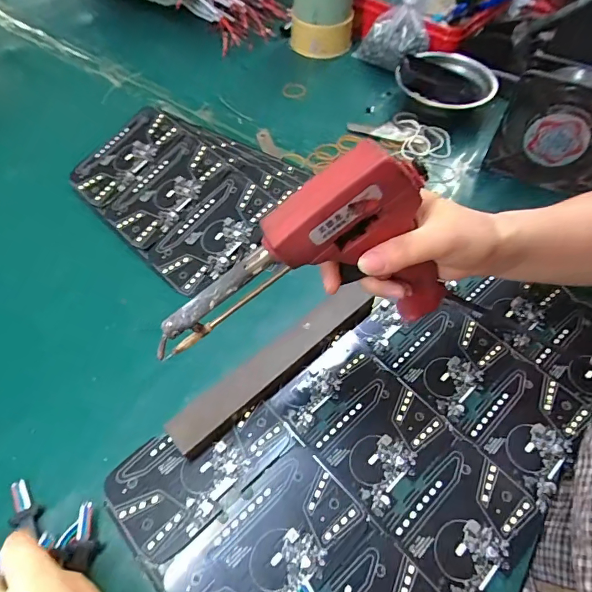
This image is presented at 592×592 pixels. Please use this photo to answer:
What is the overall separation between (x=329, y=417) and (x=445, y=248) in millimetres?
165

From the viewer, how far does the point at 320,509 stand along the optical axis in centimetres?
30.3

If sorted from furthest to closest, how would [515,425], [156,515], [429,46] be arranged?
[429,46] → [515,425] → [156,515]

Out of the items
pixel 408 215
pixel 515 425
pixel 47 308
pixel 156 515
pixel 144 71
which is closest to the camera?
pixel 408 215

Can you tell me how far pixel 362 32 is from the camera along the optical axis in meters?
0.715

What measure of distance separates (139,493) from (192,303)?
158mm

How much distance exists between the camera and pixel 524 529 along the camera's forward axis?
299 mm

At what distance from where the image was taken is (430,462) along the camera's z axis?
0.324 meters

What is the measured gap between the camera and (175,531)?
0.295m

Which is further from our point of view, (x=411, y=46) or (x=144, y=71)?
(x=144, y=71)

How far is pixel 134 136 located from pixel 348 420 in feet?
1.274

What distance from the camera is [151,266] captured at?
1.396ft

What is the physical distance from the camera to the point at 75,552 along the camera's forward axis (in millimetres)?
283

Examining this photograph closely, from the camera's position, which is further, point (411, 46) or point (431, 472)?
point (411, 46)

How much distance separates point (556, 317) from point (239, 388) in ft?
0.986

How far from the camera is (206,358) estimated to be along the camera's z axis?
36.7cm

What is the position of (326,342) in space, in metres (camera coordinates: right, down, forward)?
(0.027, 0.041, 0.374)

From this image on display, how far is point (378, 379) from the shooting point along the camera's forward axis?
36.1 centimetres

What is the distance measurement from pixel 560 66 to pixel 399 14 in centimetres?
28.0

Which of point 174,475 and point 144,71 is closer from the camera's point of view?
point 174,475

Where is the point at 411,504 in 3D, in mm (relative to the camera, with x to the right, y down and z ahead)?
(84, 151, 308)

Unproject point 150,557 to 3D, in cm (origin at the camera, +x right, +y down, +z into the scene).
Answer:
(-9.8, 17.6, 28.6)

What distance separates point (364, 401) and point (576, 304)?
0.764 feet
